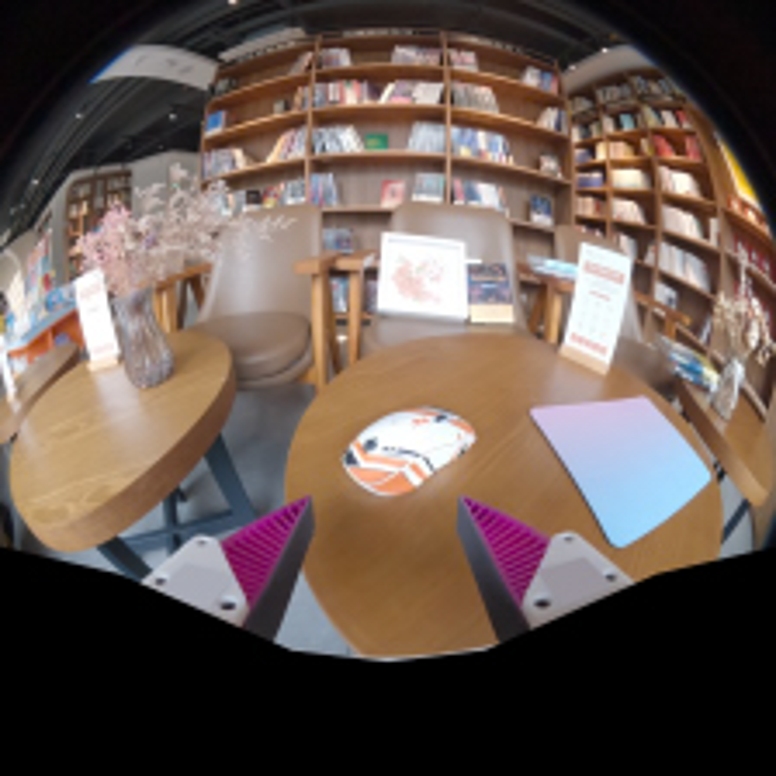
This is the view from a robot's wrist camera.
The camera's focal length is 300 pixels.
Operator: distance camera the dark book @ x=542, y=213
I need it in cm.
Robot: 160 centimeters
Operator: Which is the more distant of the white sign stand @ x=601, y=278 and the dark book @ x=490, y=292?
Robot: the dark book
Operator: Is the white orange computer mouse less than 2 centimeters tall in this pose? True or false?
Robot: false
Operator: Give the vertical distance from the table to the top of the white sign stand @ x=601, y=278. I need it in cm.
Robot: 20 centimeters
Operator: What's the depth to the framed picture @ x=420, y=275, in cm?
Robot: 93 centimeters
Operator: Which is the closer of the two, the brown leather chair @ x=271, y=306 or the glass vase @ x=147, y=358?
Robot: the glass vase
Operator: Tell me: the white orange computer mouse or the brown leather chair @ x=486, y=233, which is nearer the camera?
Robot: the white orange computer mouse
